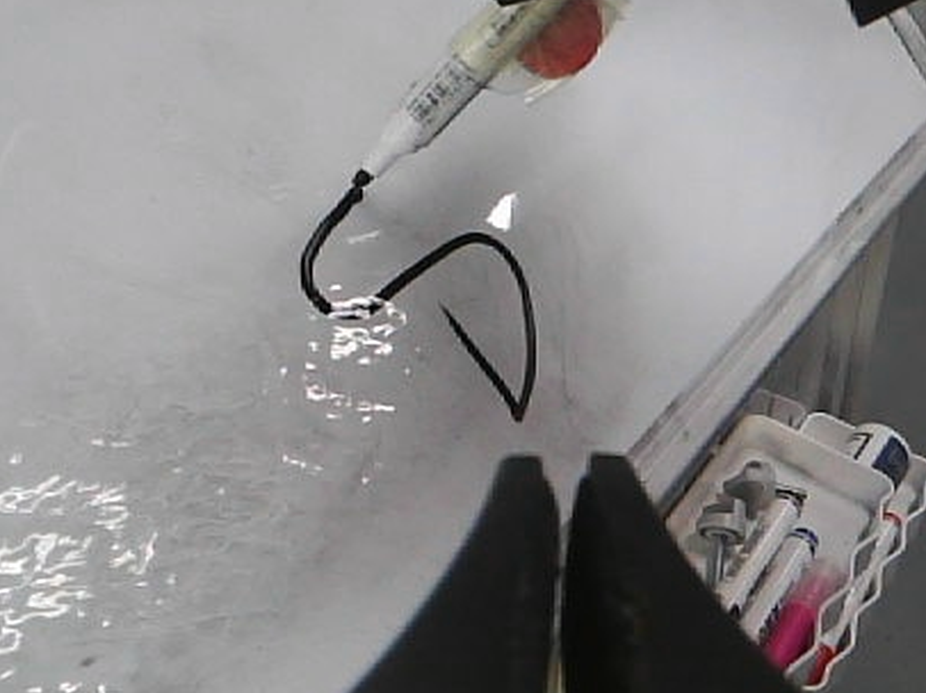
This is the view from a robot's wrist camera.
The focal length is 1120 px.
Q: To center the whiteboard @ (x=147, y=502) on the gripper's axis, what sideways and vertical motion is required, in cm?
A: Left 9.6cm, down 8.5cm.
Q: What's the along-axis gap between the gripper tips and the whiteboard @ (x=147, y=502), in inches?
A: Approximately 5.1in.
